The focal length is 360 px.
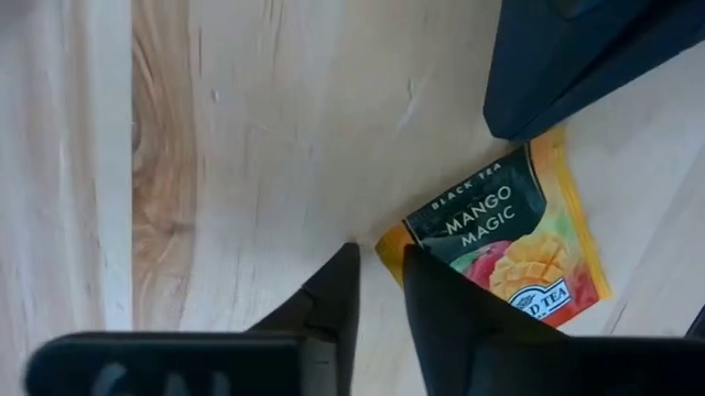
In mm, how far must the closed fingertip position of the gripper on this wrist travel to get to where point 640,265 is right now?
91

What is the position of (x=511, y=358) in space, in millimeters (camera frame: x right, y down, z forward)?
(22, 22, 50)

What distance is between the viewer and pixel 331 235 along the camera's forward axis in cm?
8.9

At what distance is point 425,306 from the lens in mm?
83

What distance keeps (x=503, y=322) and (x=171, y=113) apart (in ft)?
0.243

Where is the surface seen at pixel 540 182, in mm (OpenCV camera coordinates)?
(51, -5, 97)

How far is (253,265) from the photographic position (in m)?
0.087

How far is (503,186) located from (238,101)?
69 mm

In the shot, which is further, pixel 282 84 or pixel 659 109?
pixel 659 109

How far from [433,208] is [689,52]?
8.0cm

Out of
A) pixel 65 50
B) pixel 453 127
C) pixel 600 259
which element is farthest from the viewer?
pixel 600 259

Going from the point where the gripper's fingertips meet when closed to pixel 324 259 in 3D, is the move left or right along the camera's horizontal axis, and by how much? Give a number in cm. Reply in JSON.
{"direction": "left", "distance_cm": 1.8}

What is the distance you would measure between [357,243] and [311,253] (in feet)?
0.040

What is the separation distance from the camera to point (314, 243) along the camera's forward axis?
0.291ft

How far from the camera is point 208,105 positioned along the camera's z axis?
0.233ft

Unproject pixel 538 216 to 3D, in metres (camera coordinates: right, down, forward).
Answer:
(0.052, 0.004, 0.101)

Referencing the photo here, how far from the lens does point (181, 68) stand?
0.067 meters

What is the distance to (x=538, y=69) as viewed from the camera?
7.1 centimetres

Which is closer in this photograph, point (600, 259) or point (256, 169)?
point (256, 169)

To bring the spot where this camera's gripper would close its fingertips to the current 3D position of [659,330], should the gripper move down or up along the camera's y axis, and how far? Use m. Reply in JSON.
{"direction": "down", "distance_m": 0.033}

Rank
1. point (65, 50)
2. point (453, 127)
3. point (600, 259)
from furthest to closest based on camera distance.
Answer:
point (600, 259) > point (453, 127) > point (65, 50)

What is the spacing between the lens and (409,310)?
9.8cm

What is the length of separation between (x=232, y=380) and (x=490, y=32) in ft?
0.274

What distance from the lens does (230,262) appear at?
8.5cm

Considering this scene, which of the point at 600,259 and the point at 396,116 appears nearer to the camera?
the point at 396,116

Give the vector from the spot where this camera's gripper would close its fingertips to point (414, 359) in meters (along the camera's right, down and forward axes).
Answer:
(0.009, 0.032, 0.005)

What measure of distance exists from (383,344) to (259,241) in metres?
0.052
